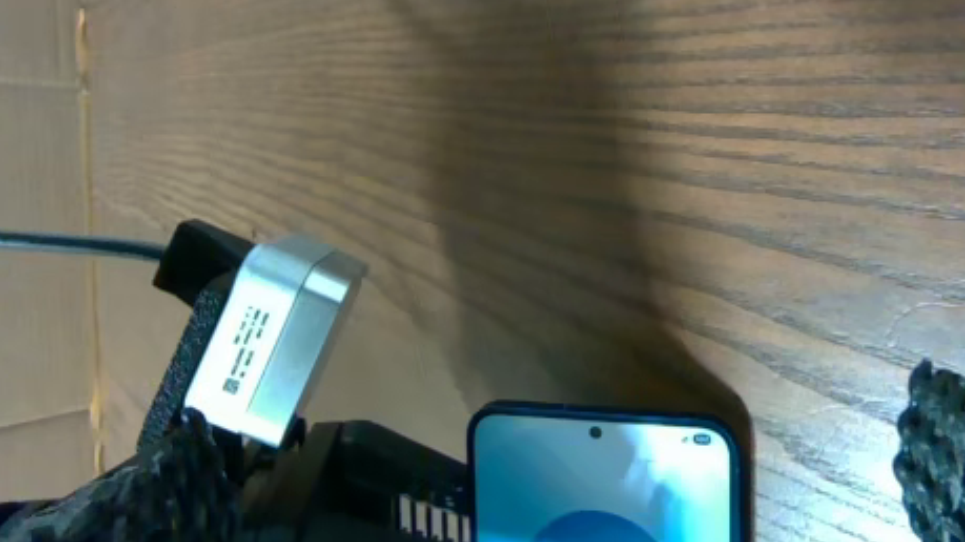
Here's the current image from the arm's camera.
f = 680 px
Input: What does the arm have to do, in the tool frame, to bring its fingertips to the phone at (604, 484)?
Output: right 1.7 centimetres, down 7.0 centimetres and forward 6.5 centimetres
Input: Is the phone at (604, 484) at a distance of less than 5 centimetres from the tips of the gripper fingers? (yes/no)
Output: no
